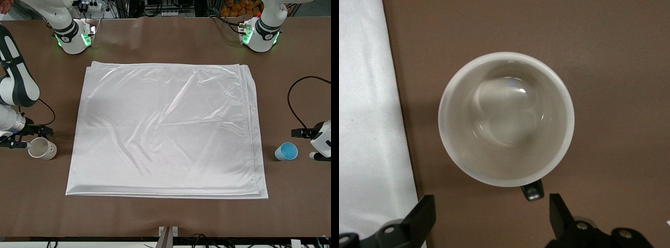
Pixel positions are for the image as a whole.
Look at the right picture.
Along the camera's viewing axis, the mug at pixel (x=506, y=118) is 22.2 cm out.
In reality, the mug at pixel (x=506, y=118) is 10.2 cm wide.
